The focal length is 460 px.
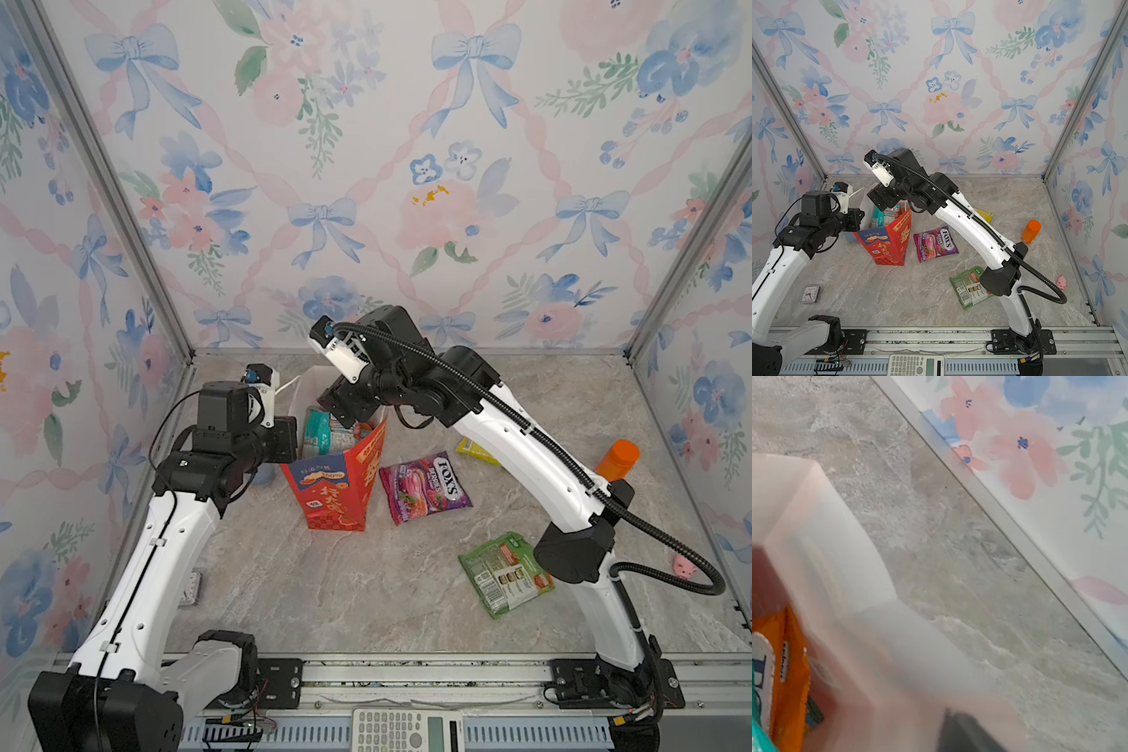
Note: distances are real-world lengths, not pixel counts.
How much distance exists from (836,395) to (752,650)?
0.337 meters

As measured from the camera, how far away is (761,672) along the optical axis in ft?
0.893

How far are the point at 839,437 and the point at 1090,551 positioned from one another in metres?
0.277

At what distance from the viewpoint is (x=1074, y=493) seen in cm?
55.3

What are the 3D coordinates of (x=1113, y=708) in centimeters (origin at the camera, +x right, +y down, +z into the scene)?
(14.5, 12.1, 57.2)

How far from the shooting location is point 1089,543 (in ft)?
1.894

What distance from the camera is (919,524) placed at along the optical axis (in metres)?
0.524

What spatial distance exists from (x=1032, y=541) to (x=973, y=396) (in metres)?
0.168

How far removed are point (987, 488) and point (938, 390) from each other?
12.0cm

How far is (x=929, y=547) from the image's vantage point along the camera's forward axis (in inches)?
20.54

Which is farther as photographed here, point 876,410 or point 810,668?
point 876,410

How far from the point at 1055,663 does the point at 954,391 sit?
0.277m

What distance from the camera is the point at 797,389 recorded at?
495 millimetres

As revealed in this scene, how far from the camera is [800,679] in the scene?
280 mm

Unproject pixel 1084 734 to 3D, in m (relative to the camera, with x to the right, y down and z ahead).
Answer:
(0.114, 0.139, 0.547)

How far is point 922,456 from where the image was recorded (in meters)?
0.554

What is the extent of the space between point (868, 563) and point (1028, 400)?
0.384m

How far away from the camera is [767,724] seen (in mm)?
257

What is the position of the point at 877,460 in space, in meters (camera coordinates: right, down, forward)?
(-0.065, -0.104, 0.522)
